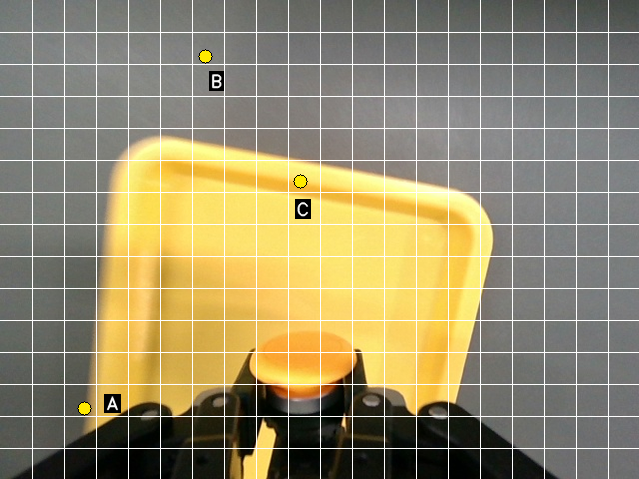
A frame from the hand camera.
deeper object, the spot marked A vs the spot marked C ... The spot marked A
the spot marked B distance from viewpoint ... 28.2 cm
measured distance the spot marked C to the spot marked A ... 26.2 cm
